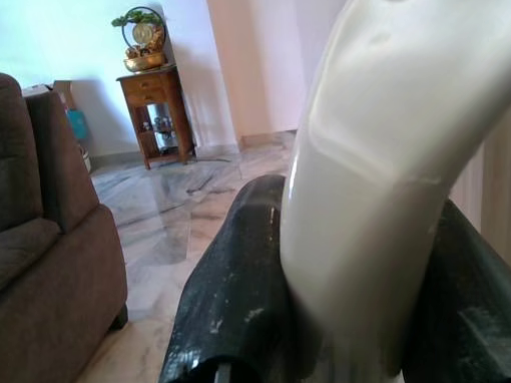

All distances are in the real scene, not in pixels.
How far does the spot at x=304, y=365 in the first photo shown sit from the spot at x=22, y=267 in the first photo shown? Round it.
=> Approx. 107 centimeters
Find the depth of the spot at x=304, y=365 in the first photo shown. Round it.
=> Approx. 7 centimeters
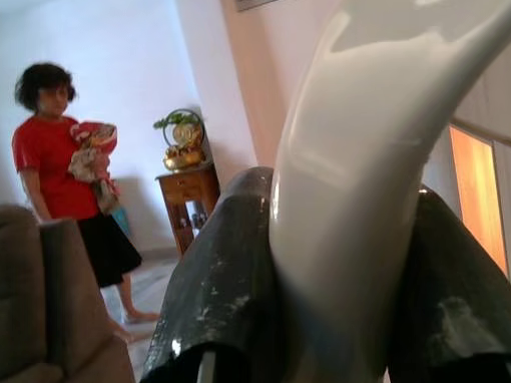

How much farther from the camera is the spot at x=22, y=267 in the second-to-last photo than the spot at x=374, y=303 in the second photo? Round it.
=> 91 centimeters
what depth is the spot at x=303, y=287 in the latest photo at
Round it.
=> Approx. 6 centimeters
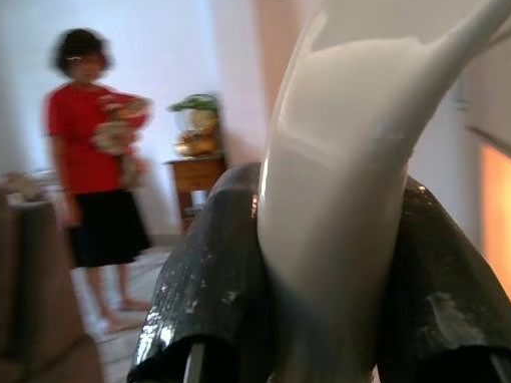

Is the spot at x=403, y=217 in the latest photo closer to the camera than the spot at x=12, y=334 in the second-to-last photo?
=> Yes
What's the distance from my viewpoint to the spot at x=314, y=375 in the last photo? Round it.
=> Approx. 6 centimeters
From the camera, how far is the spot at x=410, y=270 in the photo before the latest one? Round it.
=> Approx. 6 centimeters
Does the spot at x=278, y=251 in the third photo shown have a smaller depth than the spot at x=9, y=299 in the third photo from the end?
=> Yes
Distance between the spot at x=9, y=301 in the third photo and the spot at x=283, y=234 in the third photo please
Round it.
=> Approx. 108 centimeters
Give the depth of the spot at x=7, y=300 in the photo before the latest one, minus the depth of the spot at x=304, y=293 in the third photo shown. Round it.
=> 91 centimeters
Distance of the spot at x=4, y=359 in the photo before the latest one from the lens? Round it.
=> Approx. 96 centimeters
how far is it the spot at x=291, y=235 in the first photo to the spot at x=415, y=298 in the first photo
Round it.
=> Approx. 2 centimeters
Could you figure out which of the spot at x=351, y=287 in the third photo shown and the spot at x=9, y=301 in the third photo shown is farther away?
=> The spot at x=9, y=301 in the third photo shown
